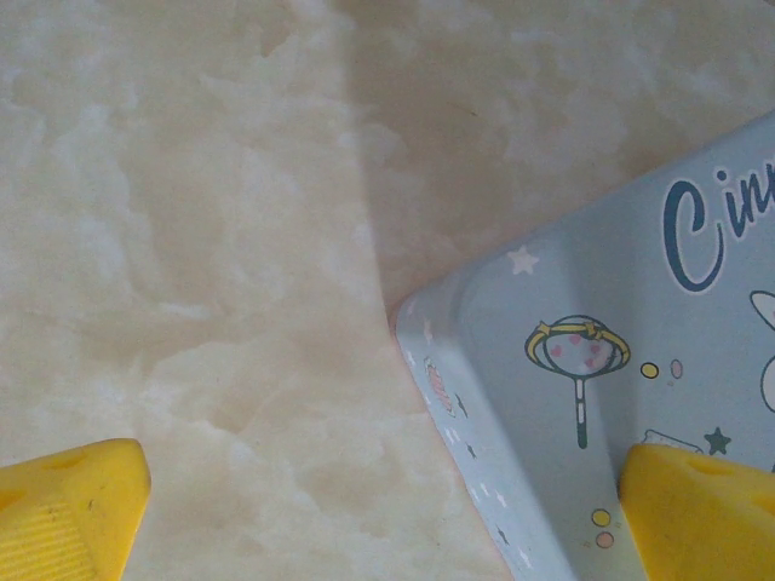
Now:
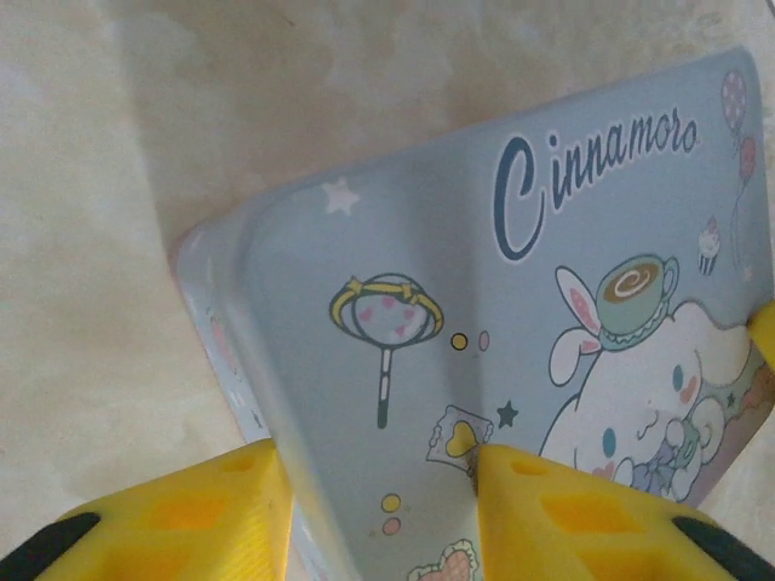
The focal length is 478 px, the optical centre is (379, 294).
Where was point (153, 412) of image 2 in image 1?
[360, 428]
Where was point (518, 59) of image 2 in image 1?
[701, 111]
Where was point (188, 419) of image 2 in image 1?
[387, 438]
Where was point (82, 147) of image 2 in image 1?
[322, 222]
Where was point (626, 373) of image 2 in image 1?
out of view
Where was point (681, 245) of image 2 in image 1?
out of view
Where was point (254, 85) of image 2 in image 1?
[444, 165]
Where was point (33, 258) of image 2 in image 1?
[286, 302]
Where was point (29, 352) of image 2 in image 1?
[280, 371]
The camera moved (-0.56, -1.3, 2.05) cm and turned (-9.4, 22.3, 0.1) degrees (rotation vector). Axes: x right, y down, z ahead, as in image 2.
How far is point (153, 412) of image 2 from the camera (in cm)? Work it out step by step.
Same point in image 1: (360, 428)
Lens distortion: small
Without the rotation = (360, 428) rotated by (9.4, -22.3, -0.1) degrees = (164, 354)
Parallax in y = 354 - 412 = -58 px
Pixels from centre = 354 - 294 = 60 px
Depth = (focal length * move down - pixels from centre * move ahead) / parallax = (478 * (-1.3) - 60 * 2.05) / (-58) = (-621.4 - 123) / (-58) = -744.4 / (-58) = 12.8 cm
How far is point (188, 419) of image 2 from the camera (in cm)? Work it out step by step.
Same point in image 1: (387, 438)
Lens distortion: small
Without the rotation = (387, 438) rotated by (9.4, -22.3, -0.1) degrees = (195, 362)
Parallax in y = 362 - 419 = -57 px
Pixels from centre = 362 - 294 = 68 px
Depth = (focal length * move down - pixels from centre * move ahead) / parallax = (478 * (-1.3) - 68 * 2.05) / (-57) = (-621.4 - 139.4) / (-57) = -760.8 / (-57) = 13.3 cm
